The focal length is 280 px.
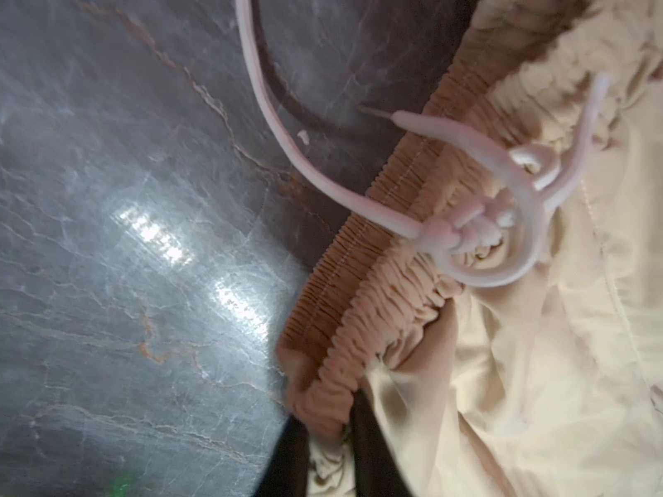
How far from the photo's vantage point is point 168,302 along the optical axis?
0.129m

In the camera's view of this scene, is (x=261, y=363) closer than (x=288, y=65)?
No

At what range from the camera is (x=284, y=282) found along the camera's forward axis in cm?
13.9

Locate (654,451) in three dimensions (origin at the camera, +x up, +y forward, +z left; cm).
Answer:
(-13.9, 20.5, -23.6)

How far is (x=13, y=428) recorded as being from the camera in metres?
0.132

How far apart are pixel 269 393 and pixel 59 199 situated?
0.128 meters

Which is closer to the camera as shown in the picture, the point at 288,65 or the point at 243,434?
the point at 288,65

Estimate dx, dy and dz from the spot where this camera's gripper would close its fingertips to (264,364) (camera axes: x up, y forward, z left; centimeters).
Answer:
(-0.9, 5.8, 3.6)

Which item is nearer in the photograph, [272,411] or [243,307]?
[243,307]

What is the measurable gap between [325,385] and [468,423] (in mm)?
116

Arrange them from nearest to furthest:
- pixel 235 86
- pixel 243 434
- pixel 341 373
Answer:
pixel 341 373 → pixel 235 86 → pixel 243 434

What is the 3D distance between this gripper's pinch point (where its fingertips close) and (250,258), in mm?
69

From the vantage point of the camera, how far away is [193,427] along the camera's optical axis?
0.156 m

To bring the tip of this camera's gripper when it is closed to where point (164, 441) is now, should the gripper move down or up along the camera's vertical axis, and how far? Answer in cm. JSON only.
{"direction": "down", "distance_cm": 4.9}

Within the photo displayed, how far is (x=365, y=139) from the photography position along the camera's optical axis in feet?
0.406

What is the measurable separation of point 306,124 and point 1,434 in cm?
19.6

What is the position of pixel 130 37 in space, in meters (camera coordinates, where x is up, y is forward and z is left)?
(0.067, 0.094, 0.068)

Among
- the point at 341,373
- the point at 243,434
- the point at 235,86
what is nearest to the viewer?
the point at 341,373

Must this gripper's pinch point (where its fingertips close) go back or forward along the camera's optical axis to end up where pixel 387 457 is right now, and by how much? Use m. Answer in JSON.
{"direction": "back", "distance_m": 0.028}

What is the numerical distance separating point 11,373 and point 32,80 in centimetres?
11.6

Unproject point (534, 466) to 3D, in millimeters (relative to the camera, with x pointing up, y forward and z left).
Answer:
(-142, 195, -142)

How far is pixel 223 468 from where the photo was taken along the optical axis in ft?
0.564

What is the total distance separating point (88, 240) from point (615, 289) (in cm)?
25.0

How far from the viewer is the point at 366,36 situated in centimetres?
11.0

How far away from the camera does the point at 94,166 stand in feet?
0.343

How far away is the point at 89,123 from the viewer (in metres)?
0.100

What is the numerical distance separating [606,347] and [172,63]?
249 millimetres
